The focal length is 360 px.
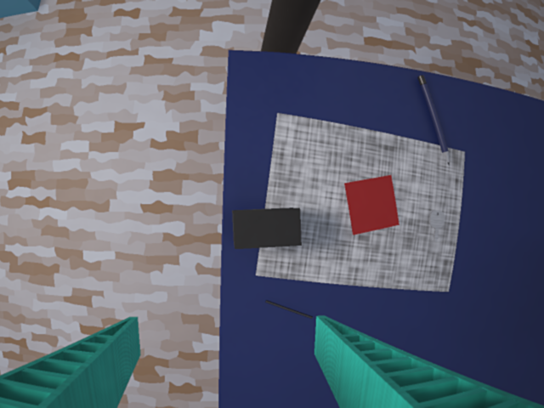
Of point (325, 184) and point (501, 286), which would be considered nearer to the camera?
point (325, 184)

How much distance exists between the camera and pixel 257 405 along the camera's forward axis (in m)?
0.475

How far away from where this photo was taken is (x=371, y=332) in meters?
0.497

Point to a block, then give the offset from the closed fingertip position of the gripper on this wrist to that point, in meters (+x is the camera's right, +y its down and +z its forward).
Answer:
(267,228), offset (0.012, -0.026, 0.273)

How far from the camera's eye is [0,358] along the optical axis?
1213mm

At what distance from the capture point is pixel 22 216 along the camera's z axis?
4.083ft

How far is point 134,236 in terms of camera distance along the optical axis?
1.308 meters

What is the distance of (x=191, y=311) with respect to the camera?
133.3cm

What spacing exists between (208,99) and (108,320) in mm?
977

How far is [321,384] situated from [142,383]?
3.703 feet

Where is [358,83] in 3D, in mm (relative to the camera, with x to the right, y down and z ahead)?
(129, -175, 497)

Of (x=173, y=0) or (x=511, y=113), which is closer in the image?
(x=511, y=113)

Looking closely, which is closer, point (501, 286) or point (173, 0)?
point (501, 286)

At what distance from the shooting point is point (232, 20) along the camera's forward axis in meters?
1.363

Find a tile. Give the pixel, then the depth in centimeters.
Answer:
(371, 204), 49.2 centimeters

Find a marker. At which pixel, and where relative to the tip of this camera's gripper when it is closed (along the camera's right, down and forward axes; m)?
(434,117), offset (0.268, -0.184, 0.367)

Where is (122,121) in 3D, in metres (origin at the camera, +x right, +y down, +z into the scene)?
(-0.586, -0.330, 1.305)

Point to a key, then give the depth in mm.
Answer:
[436, 222], 507 mm

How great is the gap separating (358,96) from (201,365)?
1.237 meters

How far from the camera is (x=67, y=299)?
49.90 inches

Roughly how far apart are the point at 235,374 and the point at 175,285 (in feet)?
3.005
